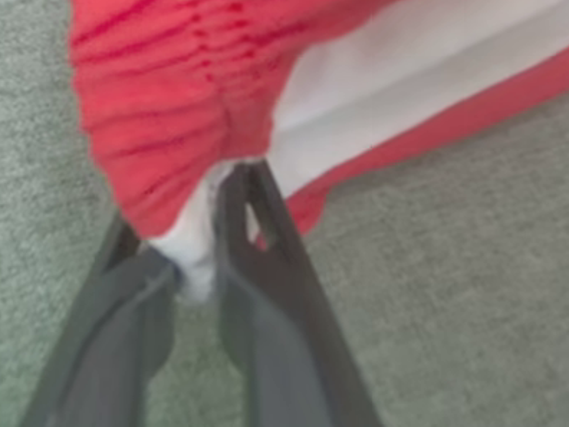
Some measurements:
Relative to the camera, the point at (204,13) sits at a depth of 7.7 cm.
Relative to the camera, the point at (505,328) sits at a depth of 12.4 cm.
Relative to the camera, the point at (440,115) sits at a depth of 12.2 cm.
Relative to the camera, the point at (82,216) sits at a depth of 10.9 cm.
